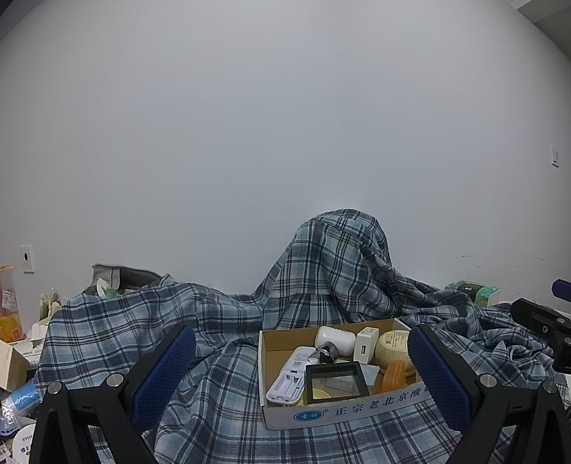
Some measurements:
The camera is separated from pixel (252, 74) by 55 centimetres.
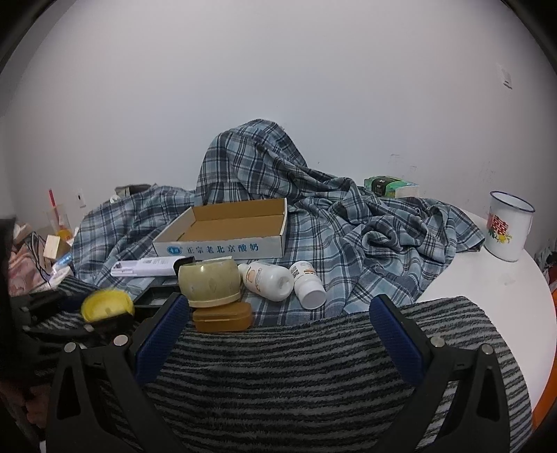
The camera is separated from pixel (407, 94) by 48 centimetres.
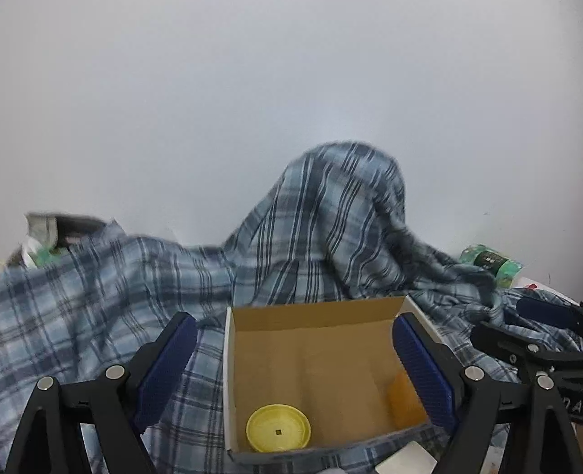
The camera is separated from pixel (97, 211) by 43 centimetres.
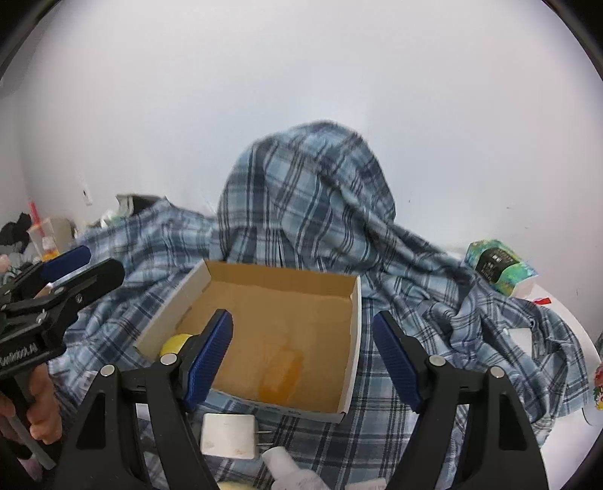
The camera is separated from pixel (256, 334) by 28 centimetres.
